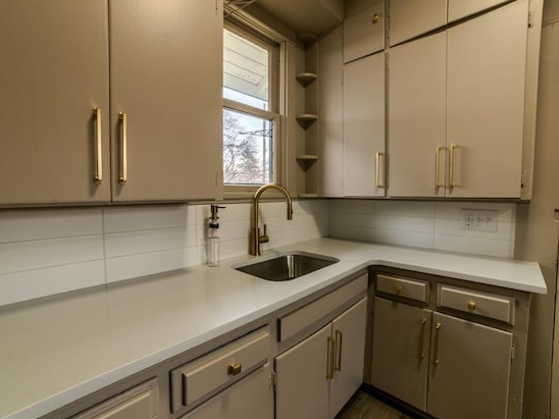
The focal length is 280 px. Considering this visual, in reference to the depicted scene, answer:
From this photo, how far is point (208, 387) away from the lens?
786 mm

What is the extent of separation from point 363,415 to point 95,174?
176 cm

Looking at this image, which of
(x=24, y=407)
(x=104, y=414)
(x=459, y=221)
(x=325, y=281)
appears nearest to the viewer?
(x=24, y=407)

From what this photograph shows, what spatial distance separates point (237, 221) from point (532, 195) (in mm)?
1559

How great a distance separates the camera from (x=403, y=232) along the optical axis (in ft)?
6.31

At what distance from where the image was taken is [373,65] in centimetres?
170

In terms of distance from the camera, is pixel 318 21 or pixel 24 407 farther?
pixel 318 21

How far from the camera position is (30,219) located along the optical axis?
3.07 feet

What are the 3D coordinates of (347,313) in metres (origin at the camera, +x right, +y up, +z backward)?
(0.34, -0.52, -1.42)

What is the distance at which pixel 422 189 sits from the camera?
1.56 metres

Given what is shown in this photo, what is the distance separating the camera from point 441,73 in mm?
1465

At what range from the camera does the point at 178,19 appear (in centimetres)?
97

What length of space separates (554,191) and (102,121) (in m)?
1.95

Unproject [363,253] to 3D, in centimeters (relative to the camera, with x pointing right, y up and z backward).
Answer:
(51, -26, -169)

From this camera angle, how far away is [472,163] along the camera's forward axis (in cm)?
139

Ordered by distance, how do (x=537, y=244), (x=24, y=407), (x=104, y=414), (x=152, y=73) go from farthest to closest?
(x=537, y=244) > (x=152, y=73) > (x=104, y=414) > (x=24, y=407)

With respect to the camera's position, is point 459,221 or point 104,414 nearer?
point 104,414

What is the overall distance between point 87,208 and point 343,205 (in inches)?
66.5

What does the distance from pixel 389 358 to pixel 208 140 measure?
58.1 inches

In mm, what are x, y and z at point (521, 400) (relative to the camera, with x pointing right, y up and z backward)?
(1047, -824, -1213)

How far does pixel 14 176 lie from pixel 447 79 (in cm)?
179

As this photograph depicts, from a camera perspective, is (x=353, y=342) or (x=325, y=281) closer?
(x=325, y=281)

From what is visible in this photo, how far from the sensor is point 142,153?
35.9 inches
